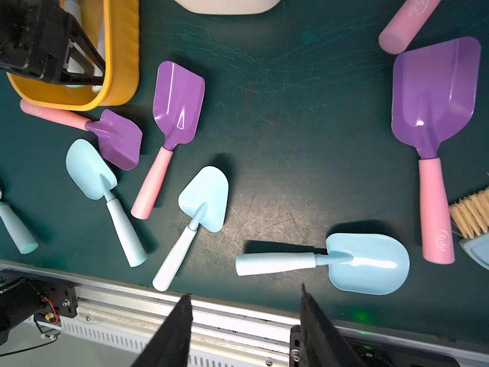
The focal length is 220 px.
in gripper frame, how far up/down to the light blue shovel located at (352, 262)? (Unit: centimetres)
11.0 centimetres down
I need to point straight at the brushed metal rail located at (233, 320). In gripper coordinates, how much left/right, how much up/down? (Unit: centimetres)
1.4 centimetres left / 23.6 centimetres down
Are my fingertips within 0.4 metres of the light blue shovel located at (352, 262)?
Yes
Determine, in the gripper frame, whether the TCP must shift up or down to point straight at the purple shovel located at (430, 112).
Up
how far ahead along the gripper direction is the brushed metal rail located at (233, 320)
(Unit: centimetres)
15.6 centimetres
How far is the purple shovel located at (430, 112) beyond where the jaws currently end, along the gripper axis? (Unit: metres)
0.166 metres
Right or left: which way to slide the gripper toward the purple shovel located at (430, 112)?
Right
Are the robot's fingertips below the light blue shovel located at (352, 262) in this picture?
Yes
